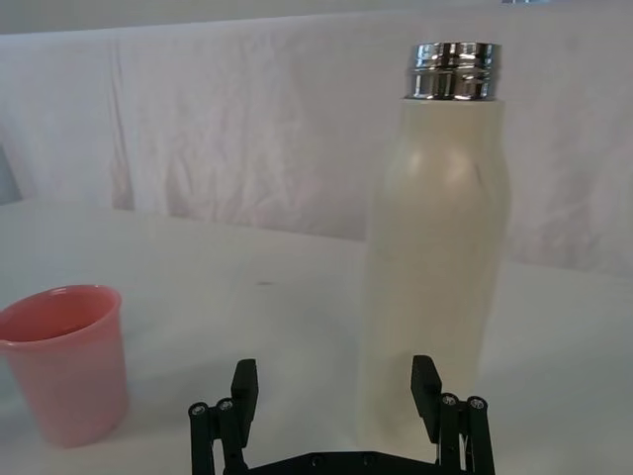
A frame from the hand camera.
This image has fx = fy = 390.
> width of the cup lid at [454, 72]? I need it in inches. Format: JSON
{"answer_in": 0.9}
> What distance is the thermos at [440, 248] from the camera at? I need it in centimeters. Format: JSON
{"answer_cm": 17.0}
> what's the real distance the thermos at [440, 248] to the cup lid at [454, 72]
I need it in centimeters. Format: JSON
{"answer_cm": 7.5}
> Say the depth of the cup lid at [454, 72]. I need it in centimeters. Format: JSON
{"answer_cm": 16.3}
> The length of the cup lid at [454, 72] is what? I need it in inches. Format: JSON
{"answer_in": 1.5}
